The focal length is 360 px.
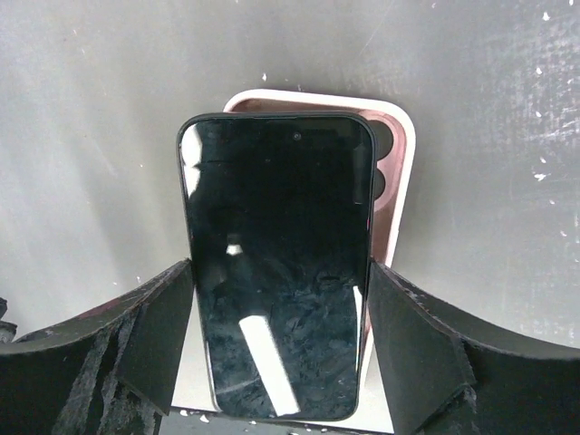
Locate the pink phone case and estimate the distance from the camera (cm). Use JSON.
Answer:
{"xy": [400, 172], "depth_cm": 14.1}

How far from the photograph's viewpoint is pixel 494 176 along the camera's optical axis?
131mm

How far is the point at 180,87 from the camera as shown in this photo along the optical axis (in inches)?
6.35

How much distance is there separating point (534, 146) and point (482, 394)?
0.099m

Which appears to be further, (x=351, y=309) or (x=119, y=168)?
(x=119, y=168)

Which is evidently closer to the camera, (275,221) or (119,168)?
(275,221)

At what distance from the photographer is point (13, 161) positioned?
0.710 feet

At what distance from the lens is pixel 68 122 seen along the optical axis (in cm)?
19.1

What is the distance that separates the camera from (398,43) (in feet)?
0.416

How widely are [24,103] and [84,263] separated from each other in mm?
99

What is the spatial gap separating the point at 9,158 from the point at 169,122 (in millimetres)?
124

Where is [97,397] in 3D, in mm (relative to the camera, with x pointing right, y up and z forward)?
(-39, -36, 71)

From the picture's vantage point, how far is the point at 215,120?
0.127 metres

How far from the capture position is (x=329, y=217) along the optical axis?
0.134 m

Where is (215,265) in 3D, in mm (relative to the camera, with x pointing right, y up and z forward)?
(-30, -19, 145)

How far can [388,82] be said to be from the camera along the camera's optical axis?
0.434 feet

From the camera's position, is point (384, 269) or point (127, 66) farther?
point (127, 66)

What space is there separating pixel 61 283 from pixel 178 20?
193 mm
